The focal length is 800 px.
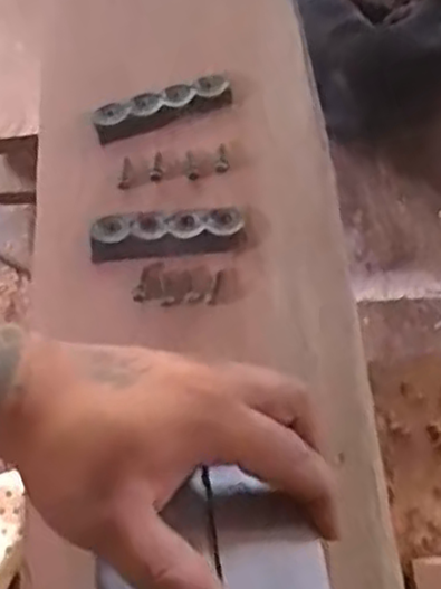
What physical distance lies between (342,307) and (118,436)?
24.0 cm

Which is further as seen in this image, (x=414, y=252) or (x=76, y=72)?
(x=414, y=252)

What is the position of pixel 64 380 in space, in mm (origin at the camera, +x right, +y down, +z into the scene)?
(-70, 36, 372)

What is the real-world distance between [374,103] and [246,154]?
106.4 cm

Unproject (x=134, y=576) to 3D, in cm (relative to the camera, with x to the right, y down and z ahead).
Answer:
(-3.3, 10.6, 33.7)

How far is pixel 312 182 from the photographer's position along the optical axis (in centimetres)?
58.0

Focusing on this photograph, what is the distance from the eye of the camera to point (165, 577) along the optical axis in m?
0.336

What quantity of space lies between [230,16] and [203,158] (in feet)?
0.535

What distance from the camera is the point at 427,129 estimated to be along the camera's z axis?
5.325 feet

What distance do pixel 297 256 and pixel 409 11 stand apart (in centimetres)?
118.9

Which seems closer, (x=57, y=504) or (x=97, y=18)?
(x=57, y=504)

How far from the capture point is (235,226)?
57.2 centimetres

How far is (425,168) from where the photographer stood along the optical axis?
1.618 meters

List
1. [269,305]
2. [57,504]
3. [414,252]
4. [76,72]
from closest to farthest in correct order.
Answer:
1. [57,504]
2. [269,305]
3. [76,72]
4. [414,252]

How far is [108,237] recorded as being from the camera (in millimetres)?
574

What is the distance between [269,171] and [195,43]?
0.178 meters

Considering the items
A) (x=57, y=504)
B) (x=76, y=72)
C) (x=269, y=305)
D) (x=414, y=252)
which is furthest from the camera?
(x=414, y=252)

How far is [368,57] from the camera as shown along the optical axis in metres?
1.496

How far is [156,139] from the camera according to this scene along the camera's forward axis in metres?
0.595

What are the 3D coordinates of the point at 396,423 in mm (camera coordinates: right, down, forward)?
(130, 91, 621)

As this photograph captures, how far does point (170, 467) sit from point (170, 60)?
0.436 m

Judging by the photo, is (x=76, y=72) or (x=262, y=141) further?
(x=76, y=72)

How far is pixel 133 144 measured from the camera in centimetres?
59.6
